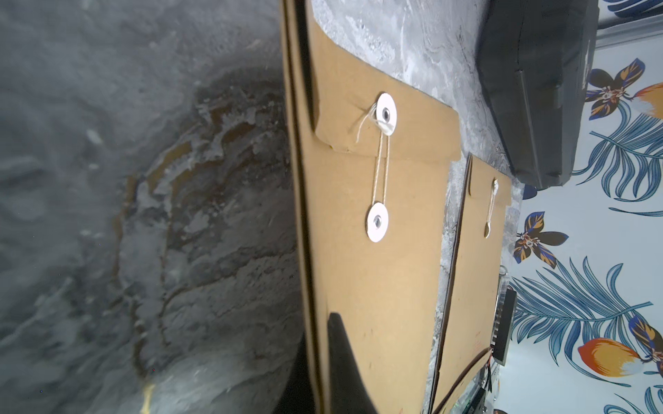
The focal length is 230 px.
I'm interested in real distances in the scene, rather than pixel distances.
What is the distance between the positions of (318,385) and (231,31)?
11.4cm

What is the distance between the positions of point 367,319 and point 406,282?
0.179 ft

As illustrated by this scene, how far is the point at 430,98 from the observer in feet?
0.631

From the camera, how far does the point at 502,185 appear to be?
384 mm

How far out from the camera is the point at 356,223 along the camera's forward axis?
0.479 feet

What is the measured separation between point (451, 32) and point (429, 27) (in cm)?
4.4

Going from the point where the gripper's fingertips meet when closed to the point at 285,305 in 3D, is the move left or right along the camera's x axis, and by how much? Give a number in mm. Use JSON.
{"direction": "left", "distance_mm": 21}

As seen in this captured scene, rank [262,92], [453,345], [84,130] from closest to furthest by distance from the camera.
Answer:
[84,130]
[262,92]
[453,345]

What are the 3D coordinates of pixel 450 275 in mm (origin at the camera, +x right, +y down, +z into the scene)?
(149, 89, 279)

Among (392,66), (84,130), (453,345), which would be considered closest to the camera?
(84,130)

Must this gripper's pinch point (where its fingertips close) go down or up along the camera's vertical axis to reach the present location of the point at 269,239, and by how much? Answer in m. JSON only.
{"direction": "up", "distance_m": 0.031}

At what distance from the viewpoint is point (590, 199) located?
552 mm

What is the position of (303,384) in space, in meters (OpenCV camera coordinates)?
(-0.006, 0.046, 0.061)

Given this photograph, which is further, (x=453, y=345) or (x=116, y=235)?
(x=453, y=345)

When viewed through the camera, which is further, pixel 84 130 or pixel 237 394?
pixel 237 394

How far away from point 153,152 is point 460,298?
356mm

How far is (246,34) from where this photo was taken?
9.0cm

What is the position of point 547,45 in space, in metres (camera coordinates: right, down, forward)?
(0.205, -0.130, 0.213)

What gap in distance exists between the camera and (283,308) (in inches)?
4.65

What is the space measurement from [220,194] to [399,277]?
15.5 centimetres

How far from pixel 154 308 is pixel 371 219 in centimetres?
11.7

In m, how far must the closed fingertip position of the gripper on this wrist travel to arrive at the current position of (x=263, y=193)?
0.059

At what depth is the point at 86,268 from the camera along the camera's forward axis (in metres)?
0.068

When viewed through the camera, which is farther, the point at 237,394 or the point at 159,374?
the point at 237,394

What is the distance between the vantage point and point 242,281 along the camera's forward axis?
0.332 ft

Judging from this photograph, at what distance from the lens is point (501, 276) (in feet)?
1.624

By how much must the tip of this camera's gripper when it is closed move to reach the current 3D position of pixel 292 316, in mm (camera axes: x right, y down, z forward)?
(-18, 9, 27)
